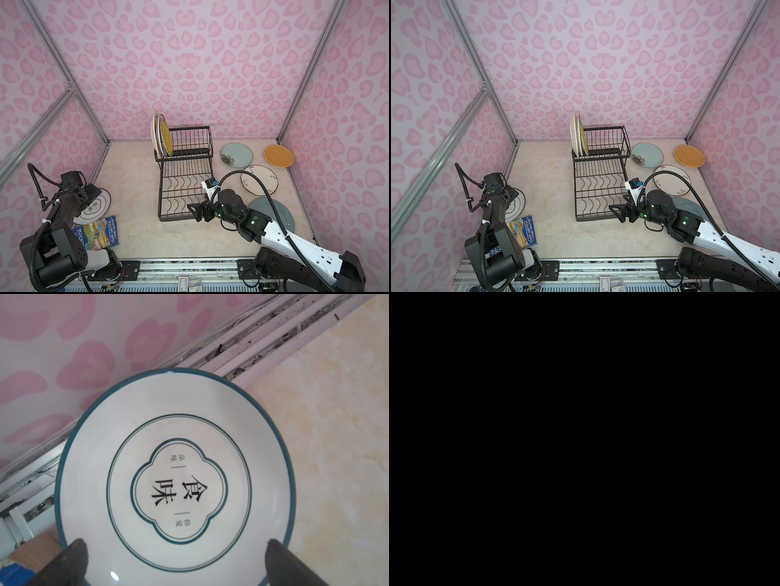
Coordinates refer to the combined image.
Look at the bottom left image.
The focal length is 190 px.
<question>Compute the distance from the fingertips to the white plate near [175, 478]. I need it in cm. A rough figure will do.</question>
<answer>8</answer>
